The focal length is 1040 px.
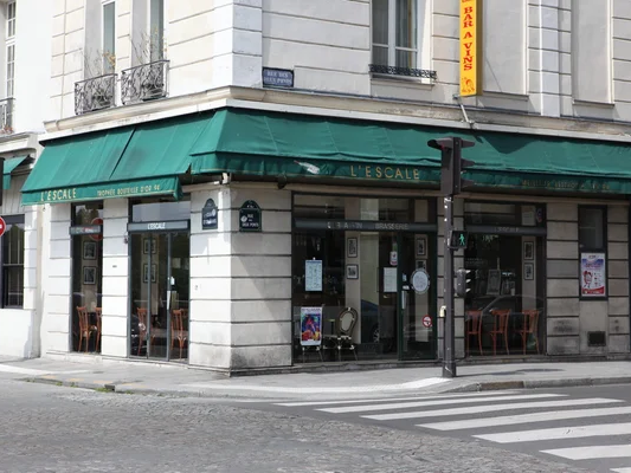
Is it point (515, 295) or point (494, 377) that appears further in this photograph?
point (515, 295)

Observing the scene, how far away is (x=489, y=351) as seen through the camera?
19594mm

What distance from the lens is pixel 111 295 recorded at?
19.5 metres

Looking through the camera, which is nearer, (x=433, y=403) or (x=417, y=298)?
(x=433, y=403)

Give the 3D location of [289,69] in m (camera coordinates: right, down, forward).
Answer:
(-0.43, -2.76, 17.19)

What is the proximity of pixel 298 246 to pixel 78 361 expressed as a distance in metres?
5.47

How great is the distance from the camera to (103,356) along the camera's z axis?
1960cm

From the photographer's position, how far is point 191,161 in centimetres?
1633

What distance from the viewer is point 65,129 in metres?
20.4

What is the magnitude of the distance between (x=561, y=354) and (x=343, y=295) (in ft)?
15.9

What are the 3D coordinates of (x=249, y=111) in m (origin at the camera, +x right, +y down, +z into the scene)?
(-1.06, -1.99, 16.64)

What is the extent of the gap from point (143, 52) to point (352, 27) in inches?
153

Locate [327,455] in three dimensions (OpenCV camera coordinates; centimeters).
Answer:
(11, 197, 936)

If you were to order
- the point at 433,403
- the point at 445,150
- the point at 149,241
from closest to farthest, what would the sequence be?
the point at 433,403 → the point at 445,150 → the point at 149,241

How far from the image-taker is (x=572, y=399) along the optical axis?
14.0 meters

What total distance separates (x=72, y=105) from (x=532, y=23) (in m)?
9.02

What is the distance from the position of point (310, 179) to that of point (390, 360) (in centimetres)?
365

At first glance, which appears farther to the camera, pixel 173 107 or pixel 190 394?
pixel 173 107

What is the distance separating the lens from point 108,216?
19.7m

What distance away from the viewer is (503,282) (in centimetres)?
1976

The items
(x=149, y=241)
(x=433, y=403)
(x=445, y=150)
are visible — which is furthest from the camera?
(x=149, y=241)

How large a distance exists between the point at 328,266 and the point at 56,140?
6374 millimetres

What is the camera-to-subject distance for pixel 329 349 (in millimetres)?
17905
